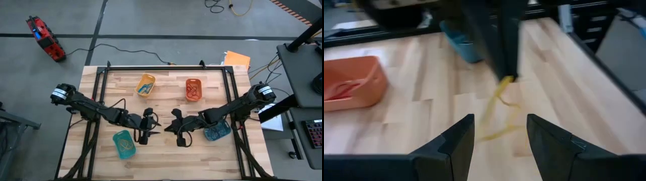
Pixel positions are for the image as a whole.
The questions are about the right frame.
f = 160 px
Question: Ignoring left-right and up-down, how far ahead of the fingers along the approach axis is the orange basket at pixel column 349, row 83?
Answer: That'd be 25.7 cm.

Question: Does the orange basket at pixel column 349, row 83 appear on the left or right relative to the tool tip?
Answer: Left, no doubt.

